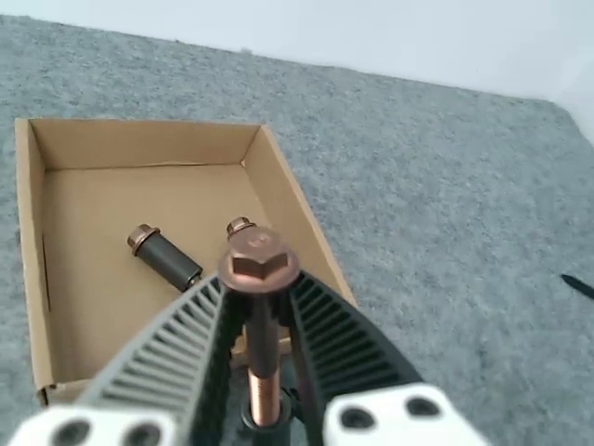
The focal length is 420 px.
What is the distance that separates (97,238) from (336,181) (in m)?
0.187

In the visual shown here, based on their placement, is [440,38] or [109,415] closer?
[109,415]

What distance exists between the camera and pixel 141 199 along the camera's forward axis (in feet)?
0.856

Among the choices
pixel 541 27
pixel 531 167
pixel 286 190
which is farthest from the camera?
pixel 541 27

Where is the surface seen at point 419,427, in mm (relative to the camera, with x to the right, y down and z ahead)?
(20, 34, 69)

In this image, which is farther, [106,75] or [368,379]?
[106,75]

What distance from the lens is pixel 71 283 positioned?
0.213 m

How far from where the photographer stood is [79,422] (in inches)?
2.77

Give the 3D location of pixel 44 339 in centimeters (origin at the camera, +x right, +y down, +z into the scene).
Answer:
(-9.4, 4.3, 15.6)

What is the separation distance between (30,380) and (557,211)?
0.470m

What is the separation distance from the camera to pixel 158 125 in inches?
10.18

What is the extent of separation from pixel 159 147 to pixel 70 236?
0.078 meters

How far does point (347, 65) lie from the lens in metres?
0.472

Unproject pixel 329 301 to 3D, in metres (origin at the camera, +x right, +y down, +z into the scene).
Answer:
(0.008, 0.019, 0.104)

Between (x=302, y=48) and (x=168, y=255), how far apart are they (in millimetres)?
301

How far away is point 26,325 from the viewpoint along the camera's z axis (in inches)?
7.81

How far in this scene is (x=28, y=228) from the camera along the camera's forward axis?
7.12 inches

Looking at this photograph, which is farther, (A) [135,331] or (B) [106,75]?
(B) [106,75]

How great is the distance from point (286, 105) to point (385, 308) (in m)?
0.210

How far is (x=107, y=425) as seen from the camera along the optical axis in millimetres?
69

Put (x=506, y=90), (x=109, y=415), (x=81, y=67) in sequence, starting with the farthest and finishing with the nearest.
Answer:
(x=506, y=90) > (x=81, y=67) > (x=109, y=415)

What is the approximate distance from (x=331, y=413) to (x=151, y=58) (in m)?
0.359

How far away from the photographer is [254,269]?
105 mm
